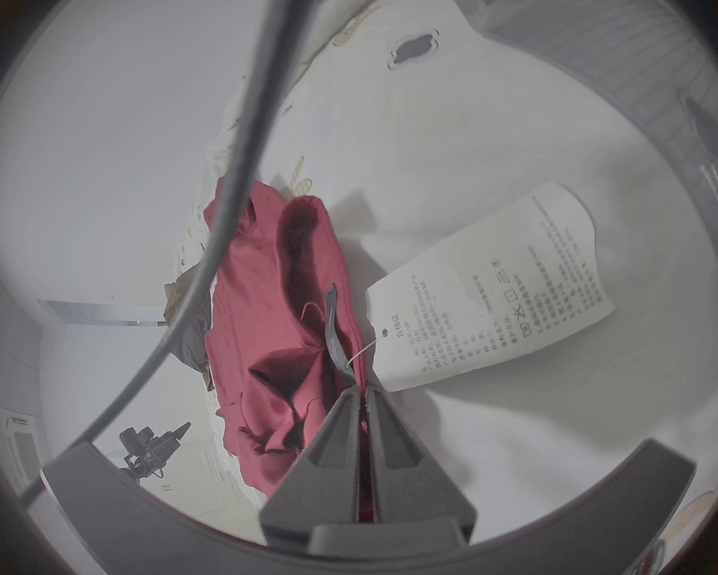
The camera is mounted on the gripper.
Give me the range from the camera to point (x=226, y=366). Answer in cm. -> roughly 37.1 cm
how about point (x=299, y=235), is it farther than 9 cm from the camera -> yes
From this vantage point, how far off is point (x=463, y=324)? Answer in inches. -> roughly 2.8 in
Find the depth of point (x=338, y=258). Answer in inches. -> roughly 4.3 in
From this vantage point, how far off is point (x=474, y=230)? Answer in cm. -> roughly 7.0 cm
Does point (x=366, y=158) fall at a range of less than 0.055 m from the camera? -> no
